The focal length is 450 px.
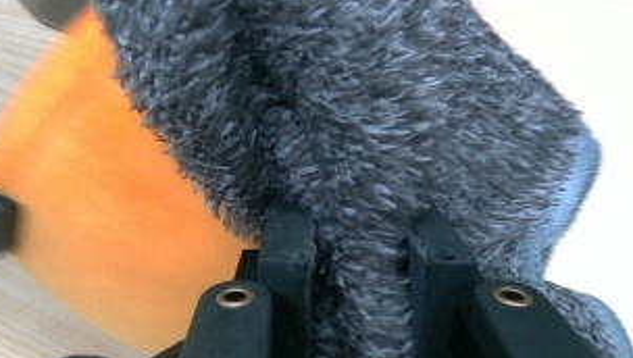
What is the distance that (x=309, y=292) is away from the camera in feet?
0.25

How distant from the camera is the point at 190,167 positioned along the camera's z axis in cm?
8.9

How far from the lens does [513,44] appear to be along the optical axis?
0.28 meters

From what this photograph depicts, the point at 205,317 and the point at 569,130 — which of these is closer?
the point at 205,317

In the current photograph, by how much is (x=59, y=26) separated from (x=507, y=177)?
307 millimetres

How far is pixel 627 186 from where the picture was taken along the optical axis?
0.22 m

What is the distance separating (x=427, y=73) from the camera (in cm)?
8.2

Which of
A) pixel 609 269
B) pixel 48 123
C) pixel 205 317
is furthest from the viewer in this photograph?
pixel 609 269

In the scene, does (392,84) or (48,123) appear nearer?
(392,84)

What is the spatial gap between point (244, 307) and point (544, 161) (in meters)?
0.07

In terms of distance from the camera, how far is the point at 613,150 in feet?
0.75

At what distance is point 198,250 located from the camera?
3.96 inches

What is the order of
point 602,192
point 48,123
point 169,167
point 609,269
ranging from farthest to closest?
point 602,192
point 609,269
point 48,123
point 169,167

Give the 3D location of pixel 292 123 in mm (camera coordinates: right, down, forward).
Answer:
(-5, -11, 89)

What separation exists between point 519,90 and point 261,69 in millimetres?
56

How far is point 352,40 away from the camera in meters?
0.08

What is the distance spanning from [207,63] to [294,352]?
52 mm

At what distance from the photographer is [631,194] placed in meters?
0.21

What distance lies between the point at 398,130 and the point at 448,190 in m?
0.02

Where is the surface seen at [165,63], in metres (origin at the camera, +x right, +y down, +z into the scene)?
(-0.026, -0.020, 0.078)

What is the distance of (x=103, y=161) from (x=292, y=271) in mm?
65

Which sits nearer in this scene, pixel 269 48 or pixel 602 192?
pixel 269 48

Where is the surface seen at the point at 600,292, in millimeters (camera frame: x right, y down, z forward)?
(118, 47, 186)
